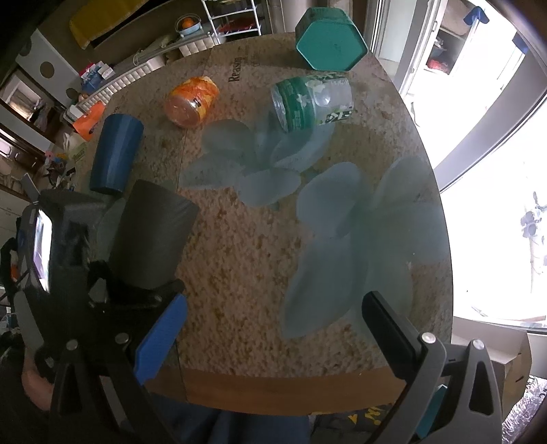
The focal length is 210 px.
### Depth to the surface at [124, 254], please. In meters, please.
0.153

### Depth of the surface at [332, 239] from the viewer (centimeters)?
20.1

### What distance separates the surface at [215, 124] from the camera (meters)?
0.253

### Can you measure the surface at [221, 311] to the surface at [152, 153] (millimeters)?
246

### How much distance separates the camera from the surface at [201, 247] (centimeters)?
21.9

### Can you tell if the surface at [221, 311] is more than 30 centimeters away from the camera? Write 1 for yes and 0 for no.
0

